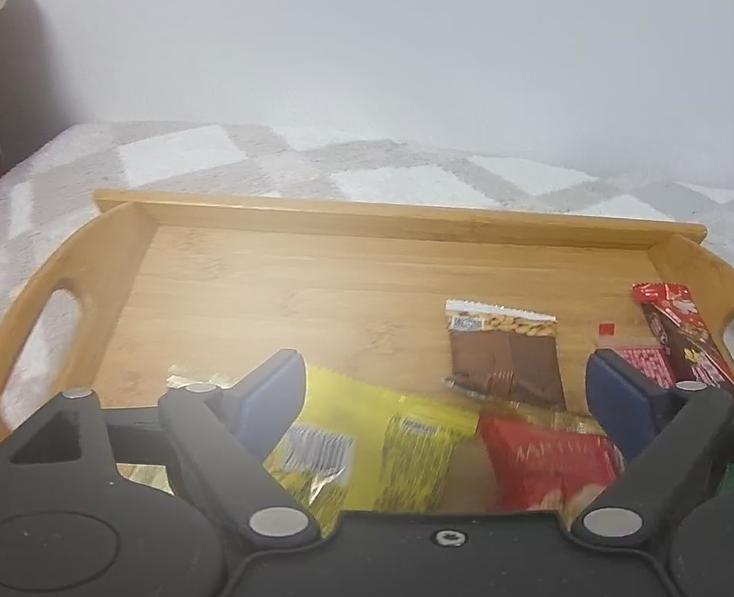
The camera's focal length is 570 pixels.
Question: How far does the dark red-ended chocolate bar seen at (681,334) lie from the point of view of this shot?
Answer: approx. 0.252 m

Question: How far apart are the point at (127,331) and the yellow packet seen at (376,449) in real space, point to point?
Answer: approx. 0.138 m

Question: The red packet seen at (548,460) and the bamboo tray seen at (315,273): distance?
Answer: approx. 0.160 m

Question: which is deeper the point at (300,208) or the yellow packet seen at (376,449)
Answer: the point at (300,208)

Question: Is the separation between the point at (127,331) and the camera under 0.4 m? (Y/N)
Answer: Y

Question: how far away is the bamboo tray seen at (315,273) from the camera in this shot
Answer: approx. 0.296 m

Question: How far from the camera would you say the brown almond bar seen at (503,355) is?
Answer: approx. 0.243 m

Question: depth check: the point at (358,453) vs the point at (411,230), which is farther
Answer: the point at (411,230)

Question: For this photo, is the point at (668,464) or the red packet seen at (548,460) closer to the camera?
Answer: the point at (668,464)

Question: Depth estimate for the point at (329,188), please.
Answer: approx. 0.375 m

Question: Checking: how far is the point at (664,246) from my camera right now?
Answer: approx. 0.316 m

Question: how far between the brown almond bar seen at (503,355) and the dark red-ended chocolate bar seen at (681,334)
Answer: approx. 0.096 m

